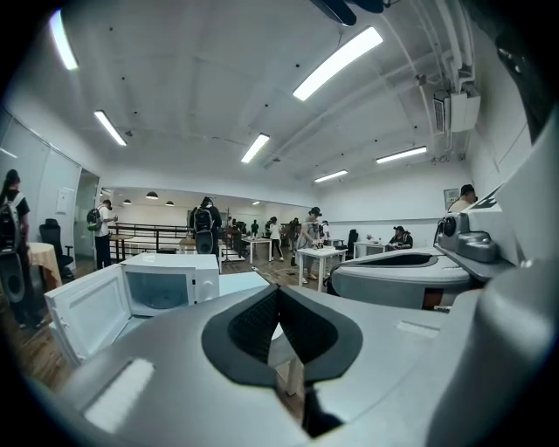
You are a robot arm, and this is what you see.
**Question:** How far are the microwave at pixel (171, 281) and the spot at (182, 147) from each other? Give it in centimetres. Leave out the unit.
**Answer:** 450.5

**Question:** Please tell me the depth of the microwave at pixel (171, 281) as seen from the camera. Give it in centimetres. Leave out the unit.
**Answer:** 44.3

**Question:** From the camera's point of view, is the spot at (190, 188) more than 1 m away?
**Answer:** yes

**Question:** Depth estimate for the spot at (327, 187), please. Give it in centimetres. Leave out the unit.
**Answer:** 569.8

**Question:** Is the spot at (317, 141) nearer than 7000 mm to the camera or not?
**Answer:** yes

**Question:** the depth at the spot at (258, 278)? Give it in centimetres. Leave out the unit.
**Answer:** 107.9

